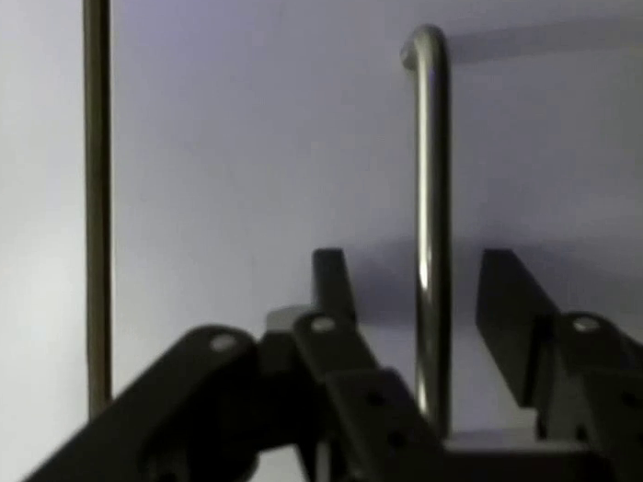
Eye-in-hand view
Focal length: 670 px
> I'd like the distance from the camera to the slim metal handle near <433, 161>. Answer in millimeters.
It's 149 mm away.
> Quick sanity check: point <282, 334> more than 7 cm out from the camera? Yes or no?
Yes.
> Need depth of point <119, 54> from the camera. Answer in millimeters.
I'd estimate 169 mm.
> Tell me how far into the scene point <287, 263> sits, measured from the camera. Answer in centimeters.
16.6 cm, roughly.
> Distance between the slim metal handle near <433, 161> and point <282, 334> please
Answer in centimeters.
About 5.1 cm, straight-line.
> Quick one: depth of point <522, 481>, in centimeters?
9.2 cm, roughly.
